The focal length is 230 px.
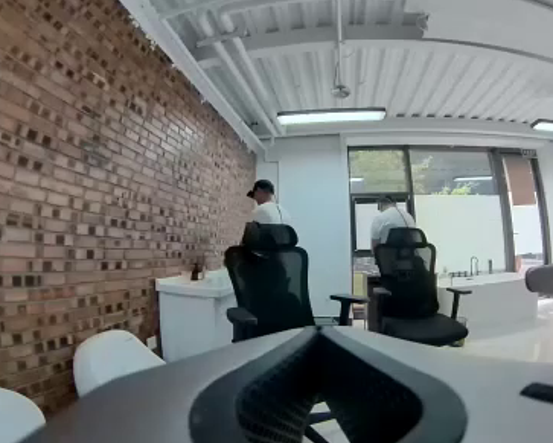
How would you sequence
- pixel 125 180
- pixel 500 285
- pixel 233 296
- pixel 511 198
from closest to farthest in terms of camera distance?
pixel 125 180 → pixel 233 296 → pixel 500 285 → pixel 511 198

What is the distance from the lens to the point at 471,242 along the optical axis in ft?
9.224

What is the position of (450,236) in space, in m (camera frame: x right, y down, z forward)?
(2.621, 0.270, 2.917)

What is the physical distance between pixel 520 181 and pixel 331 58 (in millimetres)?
3786

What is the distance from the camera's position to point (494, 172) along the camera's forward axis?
2771mm

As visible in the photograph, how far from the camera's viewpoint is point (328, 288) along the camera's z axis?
9.969 ft

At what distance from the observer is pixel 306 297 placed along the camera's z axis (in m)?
1.390

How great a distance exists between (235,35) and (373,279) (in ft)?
8.524

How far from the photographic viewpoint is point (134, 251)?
1.416 meters

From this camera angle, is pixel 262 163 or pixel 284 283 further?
pixel 262 163

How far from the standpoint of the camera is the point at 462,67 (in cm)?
172.3

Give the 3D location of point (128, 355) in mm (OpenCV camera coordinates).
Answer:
(-761, 677, 1015)

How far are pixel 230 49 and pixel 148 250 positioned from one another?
178.8 centimetres

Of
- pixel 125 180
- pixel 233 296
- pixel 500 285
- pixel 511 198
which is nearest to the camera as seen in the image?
pixel 125 180

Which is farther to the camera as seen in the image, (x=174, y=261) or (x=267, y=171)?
(x=267, y=171)

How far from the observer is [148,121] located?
1464 mm

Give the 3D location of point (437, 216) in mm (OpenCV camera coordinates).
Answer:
(2450, -43, 2998)

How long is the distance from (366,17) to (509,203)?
3633 millimetres

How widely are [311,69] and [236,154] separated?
1.362 meters

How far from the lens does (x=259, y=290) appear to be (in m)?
1.304

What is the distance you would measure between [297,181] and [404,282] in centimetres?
212.8

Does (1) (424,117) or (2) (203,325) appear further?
(1) (424,117)

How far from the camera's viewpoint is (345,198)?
3.114 metres
